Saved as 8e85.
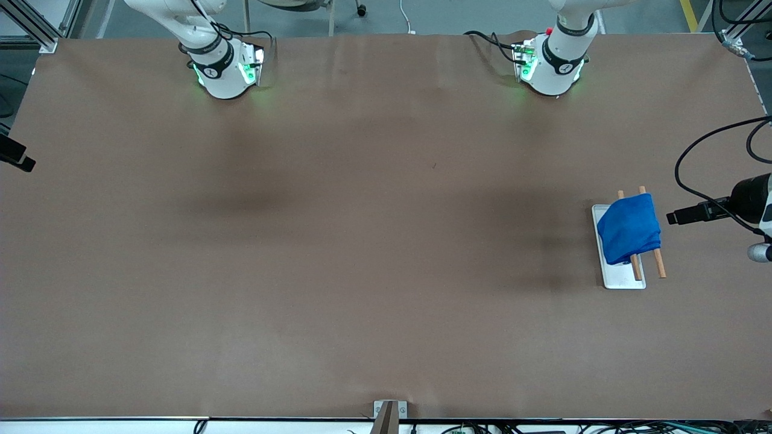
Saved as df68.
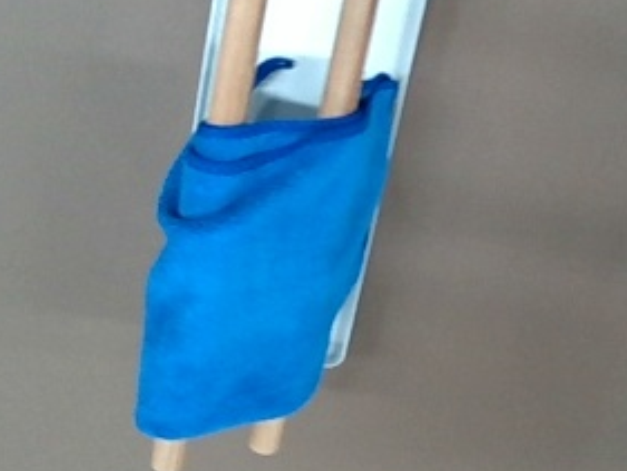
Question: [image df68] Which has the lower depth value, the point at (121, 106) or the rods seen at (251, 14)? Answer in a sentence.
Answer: The rods seen at (251, 14) are nearer the lens.

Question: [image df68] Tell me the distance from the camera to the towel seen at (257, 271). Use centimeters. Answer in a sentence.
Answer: The depth is 37.1 centimeters.

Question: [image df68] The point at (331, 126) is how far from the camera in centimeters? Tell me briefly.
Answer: Roughly 36.5 centimeters.

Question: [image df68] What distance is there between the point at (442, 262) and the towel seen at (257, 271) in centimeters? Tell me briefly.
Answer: Roughly 16.4 centimeters.

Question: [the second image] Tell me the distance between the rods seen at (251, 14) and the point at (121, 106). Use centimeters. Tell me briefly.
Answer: Close to 17.7 centimeters.

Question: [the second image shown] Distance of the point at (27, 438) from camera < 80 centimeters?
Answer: Yes.

